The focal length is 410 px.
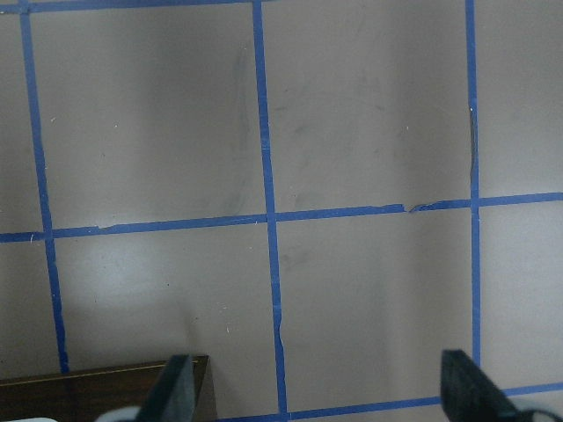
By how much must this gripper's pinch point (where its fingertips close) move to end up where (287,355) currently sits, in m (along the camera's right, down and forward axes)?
(-0.007, 0.109, 0.316)

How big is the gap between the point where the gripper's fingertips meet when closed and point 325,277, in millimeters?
312

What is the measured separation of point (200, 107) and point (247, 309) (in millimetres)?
230

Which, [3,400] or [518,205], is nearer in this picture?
[3,400]

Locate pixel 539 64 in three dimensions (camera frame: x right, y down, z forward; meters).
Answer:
(0.292, -0.169, 0.462)

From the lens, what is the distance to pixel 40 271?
44.6 cm

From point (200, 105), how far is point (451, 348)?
407mm

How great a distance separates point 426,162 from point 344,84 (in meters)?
0.127

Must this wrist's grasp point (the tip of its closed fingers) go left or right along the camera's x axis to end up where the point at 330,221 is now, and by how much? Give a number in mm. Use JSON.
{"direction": "right", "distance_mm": 42}

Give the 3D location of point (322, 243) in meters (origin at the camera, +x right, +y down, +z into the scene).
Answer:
(0.045, 0.035, 0.466)

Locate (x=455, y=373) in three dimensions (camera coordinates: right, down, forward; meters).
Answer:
(0.056, 0.053, 0.133)

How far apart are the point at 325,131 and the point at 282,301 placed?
7.84 inches

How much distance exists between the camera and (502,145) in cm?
46.9

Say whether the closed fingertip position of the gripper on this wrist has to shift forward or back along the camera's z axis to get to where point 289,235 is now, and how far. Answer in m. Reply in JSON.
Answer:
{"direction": "forward", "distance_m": 0.301}

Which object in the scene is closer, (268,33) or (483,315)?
(268,33)

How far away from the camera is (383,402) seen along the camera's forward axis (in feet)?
1.610

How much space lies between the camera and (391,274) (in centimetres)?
47.5

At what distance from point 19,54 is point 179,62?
6.45 inches

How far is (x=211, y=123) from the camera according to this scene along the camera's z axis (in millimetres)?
443

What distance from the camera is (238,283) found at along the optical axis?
463 millimetres

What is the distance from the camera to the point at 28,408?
40.5 centimetres

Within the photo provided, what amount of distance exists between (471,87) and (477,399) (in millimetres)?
424

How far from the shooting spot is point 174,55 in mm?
434

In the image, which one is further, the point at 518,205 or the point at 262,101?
the point at 518,205

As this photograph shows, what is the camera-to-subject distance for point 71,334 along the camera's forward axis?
45.6cm
